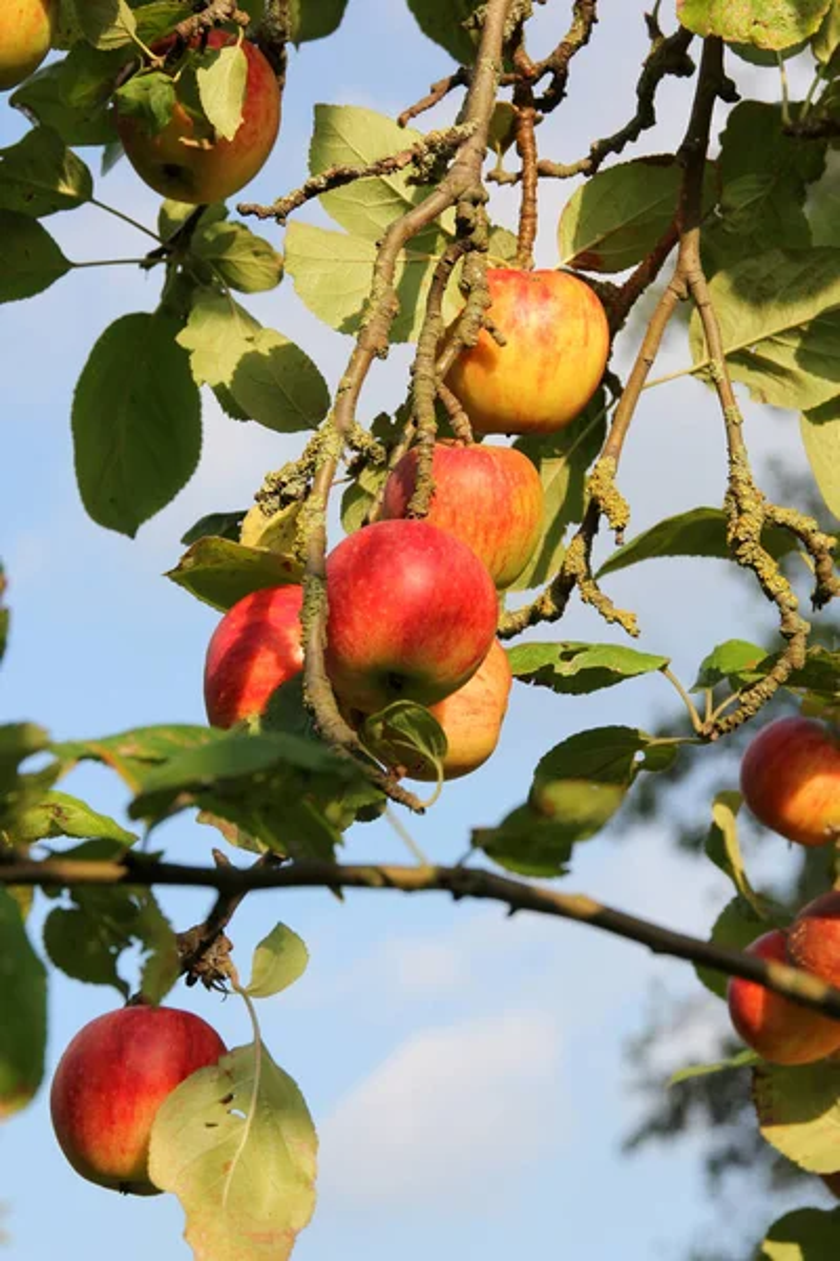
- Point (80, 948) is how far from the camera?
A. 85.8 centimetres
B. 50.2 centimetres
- A.
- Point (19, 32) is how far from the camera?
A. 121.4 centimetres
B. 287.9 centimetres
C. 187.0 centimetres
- A.
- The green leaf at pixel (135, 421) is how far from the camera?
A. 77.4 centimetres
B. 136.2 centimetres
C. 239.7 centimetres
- B.
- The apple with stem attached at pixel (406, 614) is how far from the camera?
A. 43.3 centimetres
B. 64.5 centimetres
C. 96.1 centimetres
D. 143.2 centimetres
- C.
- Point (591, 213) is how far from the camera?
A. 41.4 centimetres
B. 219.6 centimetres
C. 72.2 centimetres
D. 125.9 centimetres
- D.
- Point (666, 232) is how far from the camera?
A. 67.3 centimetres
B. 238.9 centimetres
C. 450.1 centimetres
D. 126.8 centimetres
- D.
